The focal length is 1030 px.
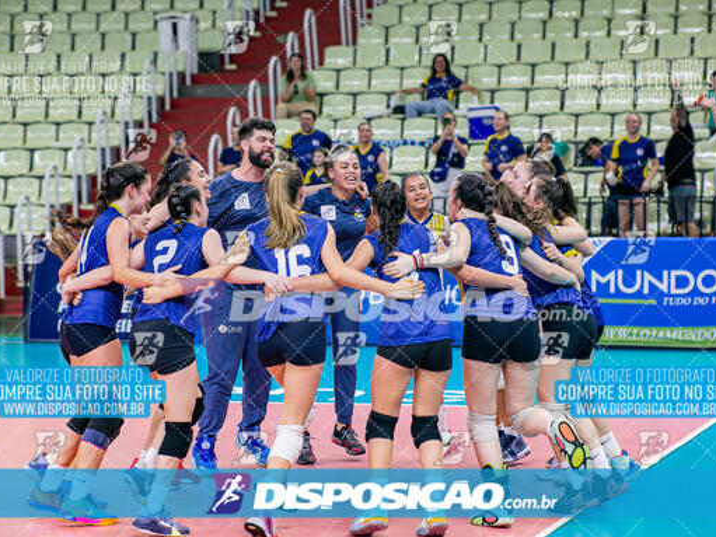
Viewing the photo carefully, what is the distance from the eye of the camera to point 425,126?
15242mm

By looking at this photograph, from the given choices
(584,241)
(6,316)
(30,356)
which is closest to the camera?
(584,241)

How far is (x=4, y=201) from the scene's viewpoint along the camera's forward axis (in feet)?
53.4

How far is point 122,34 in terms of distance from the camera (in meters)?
18.4

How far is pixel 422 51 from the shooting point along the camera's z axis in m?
16.8

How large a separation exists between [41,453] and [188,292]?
1.80m

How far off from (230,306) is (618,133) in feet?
31.4

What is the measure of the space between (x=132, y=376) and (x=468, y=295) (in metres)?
4.65

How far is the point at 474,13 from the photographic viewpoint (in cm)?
1747

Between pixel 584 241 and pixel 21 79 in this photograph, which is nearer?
pixel 584 241

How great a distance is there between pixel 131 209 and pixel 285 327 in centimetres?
114

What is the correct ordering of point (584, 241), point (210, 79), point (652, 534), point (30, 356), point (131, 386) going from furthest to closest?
point (210, 79)
point (30, 356)
point (131, 386)
point (584, 241)
point (652, 534)

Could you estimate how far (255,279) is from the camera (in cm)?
527

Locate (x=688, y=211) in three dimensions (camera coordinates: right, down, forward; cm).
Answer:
(395, -69, 1234)

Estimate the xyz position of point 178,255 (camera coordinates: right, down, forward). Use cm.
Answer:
(-91, -6, 523)

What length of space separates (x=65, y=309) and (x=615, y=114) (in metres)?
11.1

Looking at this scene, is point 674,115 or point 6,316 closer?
point 674,115

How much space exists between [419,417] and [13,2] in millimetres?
17084

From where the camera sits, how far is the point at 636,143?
1251 cm

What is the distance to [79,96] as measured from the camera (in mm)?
17261

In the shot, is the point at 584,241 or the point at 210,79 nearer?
the point at 584,241

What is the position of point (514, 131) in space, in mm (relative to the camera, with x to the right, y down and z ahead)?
(2213, -1936, 14583)

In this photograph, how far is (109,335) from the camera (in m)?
5.45
